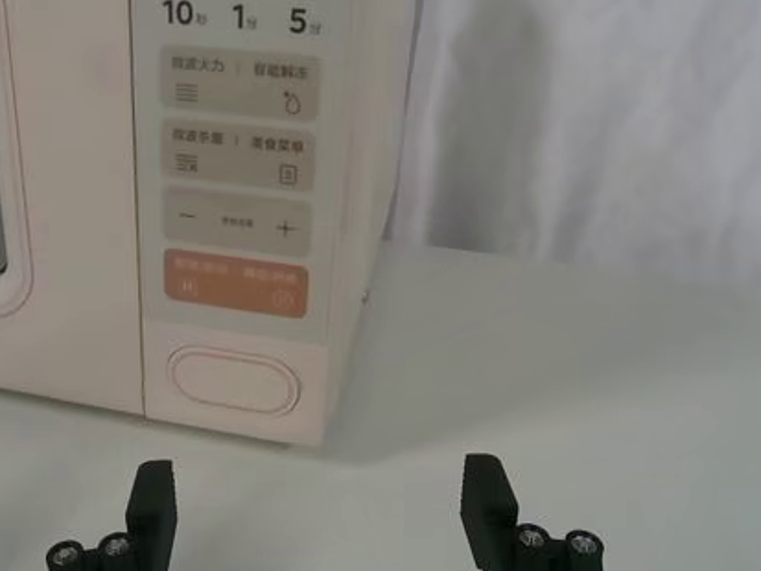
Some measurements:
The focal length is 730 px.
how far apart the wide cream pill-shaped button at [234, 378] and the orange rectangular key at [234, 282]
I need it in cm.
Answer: 4.6cm
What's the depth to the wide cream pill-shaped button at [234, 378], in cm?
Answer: 30.7cm
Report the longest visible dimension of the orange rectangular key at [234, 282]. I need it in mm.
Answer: 58mm
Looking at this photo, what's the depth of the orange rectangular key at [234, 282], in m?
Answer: 0.287m
